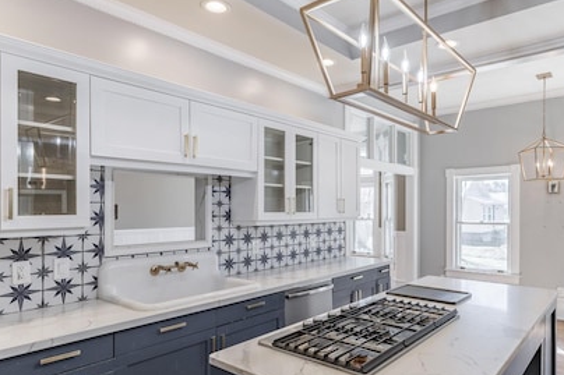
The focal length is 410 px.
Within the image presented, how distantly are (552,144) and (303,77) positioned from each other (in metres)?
3.20

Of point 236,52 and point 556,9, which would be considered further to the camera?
point 236,52

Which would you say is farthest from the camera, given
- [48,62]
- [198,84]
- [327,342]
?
[198,84]

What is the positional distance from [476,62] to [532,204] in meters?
2.37

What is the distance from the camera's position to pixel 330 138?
12.6 feet

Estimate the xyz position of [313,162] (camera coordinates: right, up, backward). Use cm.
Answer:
(30, 22, -366)

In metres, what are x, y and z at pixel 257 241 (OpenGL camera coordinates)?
(-0.20, -0.48, -3.53)

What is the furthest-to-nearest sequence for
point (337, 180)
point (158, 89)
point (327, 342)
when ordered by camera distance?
point (337, 180) > point (158, 89) > point (327, 342)

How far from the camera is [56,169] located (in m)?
2.19

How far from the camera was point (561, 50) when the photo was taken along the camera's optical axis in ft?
10.2

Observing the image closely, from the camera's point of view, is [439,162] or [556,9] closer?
[556,9]

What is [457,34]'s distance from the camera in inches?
120

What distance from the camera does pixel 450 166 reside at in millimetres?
5614

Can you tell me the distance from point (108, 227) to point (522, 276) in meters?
4.84

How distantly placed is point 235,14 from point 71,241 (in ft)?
5.71

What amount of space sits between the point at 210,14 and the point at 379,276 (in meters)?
2.76

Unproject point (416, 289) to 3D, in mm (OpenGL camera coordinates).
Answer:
(837, -633, -2407)

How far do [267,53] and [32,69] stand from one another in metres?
1.81

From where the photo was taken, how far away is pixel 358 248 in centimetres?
615

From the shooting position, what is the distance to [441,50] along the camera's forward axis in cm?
350

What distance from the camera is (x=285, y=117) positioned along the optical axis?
3362mm

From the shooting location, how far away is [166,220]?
2.95 metres

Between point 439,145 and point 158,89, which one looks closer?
point 158,89
